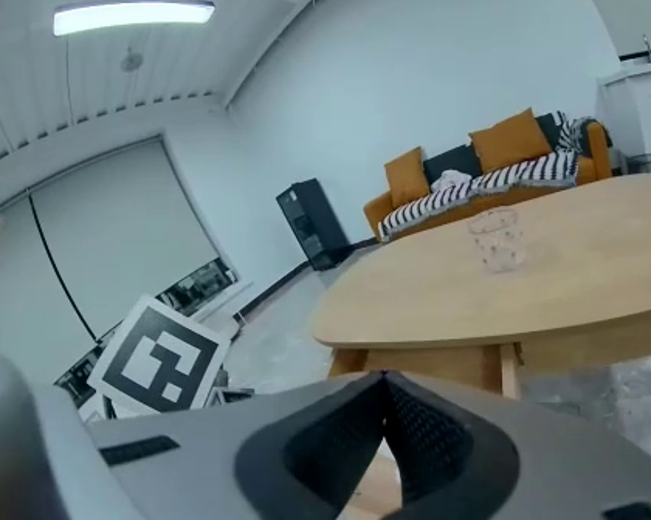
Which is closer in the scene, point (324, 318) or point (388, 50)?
point (324, 318)

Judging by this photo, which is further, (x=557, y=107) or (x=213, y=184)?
(x=213, y=184)

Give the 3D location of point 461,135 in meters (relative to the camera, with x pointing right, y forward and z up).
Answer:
(1.055, 1.560, 1.043)

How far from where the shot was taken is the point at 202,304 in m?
2.798

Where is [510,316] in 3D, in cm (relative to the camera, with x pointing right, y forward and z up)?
(22.4, 22.7, -7.3)

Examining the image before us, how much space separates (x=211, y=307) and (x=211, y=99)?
2762 mm

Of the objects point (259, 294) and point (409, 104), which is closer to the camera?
point (409, 104)

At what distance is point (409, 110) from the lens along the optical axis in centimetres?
173.2

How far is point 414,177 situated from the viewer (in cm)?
177.6

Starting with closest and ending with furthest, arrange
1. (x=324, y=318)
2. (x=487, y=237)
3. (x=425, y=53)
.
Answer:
(x=487, y=237)
(x=324, y=318)
(x=425, y=53)

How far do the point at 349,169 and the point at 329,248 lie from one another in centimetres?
90.7

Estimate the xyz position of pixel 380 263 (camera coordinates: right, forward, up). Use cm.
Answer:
(15.8, 67.0, -1.2)

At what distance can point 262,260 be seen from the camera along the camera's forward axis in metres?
3.214

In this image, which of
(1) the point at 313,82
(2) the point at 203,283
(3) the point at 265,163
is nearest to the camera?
(1) the point at 313,82

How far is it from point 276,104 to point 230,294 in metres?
2.316

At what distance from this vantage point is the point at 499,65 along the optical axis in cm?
110.8

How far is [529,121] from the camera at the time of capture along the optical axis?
3.550ft

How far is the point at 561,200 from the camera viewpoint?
1.203 ft

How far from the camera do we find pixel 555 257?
0.249 meters

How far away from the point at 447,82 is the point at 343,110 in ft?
3.414

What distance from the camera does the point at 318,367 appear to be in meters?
1.154

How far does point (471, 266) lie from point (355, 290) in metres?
0.296

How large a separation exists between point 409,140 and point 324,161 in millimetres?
1031
